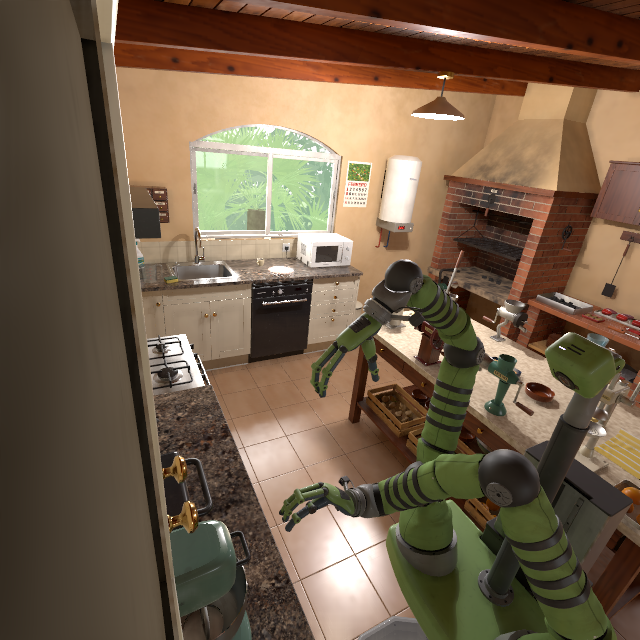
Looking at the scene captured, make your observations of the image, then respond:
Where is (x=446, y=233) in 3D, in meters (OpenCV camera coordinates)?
(1.478, -1.010, 4.341)

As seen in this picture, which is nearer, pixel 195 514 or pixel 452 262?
pixel 195 514

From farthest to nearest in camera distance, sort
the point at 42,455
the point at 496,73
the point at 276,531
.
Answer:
the point at 496,73
the point at 276,531
the point at 42,455

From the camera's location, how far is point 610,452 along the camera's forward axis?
5.361ft

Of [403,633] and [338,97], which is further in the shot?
[338,97]

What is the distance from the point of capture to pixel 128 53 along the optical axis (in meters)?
2.208

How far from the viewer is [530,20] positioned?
1448 mm

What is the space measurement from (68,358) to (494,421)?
197.5 centimetres

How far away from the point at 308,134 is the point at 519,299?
258.0 centimetres

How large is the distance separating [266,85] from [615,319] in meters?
3.693

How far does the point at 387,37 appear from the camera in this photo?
204.0 centimetres

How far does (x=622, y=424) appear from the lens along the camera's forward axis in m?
1.831

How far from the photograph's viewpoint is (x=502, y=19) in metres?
1.391

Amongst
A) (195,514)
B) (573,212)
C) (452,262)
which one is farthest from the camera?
(452,262)

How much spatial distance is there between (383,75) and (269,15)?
1.525 meters

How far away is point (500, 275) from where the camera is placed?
4.499 m

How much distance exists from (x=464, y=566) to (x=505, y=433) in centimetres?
80.8

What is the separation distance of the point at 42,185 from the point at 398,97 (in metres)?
4.464

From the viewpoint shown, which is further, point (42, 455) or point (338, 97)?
point (338, 97)

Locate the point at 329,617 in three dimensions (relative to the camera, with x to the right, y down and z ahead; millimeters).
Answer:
(45, 1407, 1758)

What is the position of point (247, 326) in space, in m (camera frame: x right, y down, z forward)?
(-0.670, 0.060, 3.435)

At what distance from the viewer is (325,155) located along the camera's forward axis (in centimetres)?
373.3

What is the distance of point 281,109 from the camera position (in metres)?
3.339
